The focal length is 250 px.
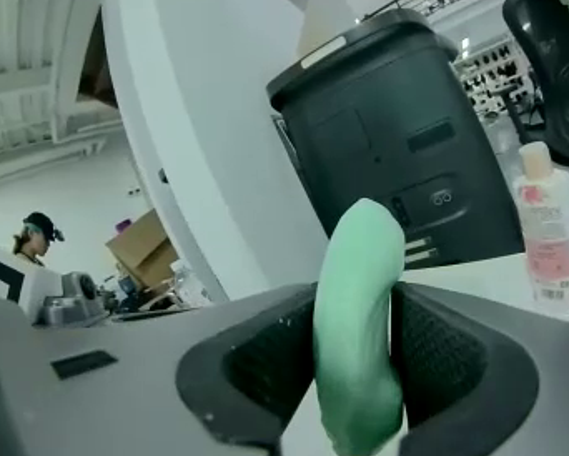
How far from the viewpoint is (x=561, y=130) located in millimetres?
479

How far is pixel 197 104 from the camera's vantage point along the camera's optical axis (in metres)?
0.521

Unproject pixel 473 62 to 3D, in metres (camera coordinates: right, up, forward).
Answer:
(3.451, 3.050, 3.156)

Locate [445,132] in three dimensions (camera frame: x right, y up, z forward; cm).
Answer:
(37.2, 21.6, 48.1)

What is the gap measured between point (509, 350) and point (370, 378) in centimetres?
5.9

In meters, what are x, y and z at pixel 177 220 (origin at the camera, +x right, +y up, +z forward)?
(-0.574, 0.025, 1.395)

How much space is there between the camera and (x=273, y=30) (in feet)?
6.719

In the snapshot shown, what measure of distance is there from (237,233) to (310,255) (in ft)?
0.685

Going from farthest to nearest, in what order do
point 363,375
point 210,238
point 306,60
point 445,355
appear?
1. point 210,238
2. point 306,60
3. point 363,375
4. point 445,355

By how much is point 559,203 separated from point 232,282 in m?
0.677

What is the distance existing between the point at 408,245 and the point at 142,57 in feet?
2.842

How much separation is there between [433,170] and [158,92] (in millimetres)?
696

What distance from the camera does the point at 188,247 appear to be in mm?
1424

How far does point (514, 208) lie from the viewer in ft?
1.668

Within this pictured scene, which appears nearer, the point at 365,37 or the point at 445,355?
the point at 445,355

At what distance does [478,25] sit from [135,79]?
5558mm

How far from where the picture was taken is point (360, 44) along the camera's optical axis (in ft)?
1.518

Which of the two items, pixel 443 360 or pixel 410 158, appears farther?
pixel 410 158

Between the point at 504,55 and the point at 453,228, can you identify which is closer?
the point at 453,228

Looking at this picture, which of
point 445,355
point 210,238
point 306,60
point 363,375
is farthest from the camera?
point 210,238

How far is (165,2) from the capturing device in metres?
0.468

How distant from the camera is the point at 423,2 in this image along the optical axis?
10.278 ft

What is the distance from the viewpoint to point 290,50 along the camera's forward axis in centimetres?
217.3
